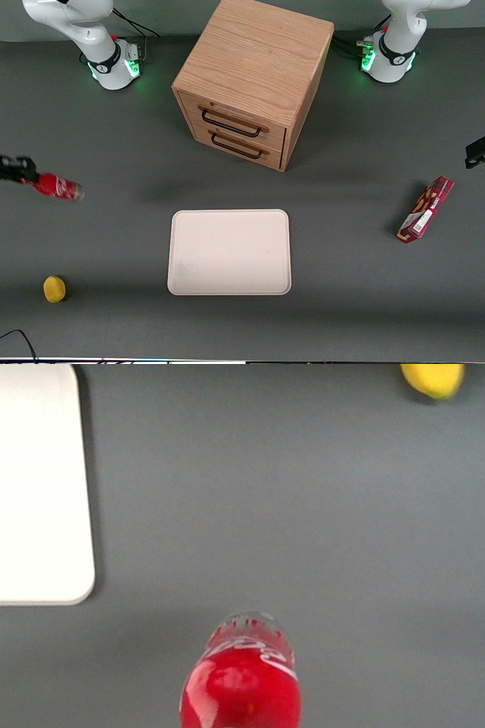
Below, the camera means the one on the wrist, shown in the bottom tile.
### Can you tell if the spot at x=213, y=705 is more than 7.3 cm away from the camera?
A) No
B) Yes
B

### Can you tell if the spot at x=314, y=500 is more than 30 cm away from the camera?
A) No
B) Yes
B

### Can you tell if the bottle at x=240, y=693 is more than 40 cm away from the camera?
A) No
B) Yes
A

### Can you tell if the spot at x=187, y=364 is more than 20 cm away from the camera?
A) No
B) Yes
B

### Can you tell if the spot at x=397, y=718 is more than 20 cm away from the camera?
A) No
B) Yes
B

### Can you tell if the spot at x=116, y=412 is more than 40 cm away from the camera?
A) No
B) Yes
B

